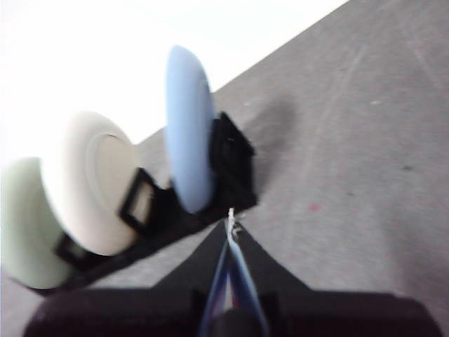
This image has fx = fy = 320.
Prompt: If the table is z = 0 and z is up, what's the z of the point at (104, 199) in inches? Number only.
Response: 4.0

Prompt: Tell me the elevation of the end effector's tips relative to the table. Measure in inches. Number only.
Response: 5.5

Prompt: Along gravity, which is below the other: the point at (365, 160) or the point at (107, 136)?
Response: point at (365, 160)

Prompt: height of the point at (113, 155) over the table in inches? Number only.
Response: 4.8

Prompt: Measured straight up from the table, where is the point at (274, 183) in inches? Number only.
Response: 0.0

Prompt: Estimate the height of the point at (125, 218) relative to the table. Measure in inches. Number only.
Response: 2.4

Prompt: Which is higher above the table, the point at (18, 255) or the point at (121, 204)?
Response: point at (18, 255)

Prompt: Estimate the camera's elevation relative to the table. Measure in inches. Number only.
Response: 8.7

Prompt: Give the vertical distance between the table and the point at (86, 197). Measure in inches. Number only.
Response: 4.9

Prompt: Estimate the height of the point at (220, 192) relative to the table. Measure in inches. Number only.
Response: 1.2

